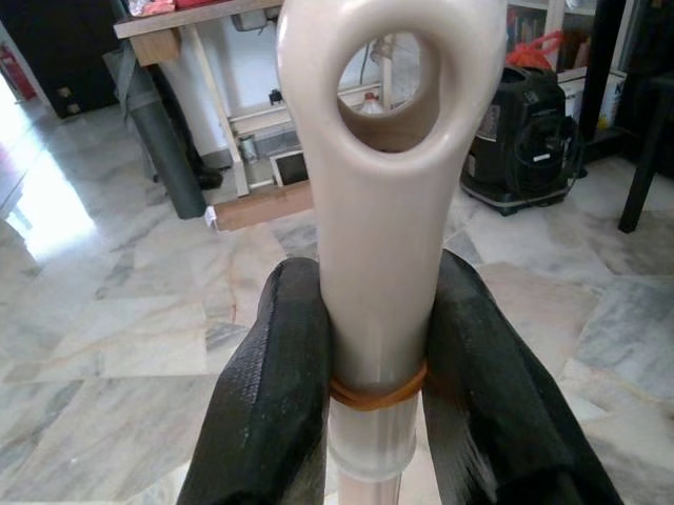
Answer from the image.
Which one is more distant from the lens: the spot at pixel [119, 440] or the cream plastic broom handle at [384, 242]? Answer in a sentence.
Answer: Measured from the camera, the farther of the spot at pixel [119, 440] and the cream plastic broom handle at [384, 242] is the spot at pixel [119, 440].
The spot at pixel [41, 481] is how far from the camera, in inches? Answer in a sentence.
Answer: The estimated depth of the spot at pixel [41, 481] from the camera is 36.6 in.
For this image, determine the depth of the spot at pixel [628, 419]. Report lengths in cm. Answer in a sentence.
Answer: The distance between the lens and the spot at pixel [628, 419] is 83.8 cm.
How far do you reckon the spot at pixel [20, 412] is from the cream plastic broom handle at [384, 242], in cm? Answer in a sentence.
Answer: The distance separating the spot at pixel [20, 412] and the cream plastic broom handle at [384, 242] is roughly 135.6 cm.
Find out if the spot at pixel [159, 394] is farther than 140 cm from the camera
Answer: no
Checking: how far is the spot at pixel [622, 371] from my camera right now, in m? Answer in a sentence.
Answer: The range from the camera to the spot at pixel [622, 371] is 0.907 m.
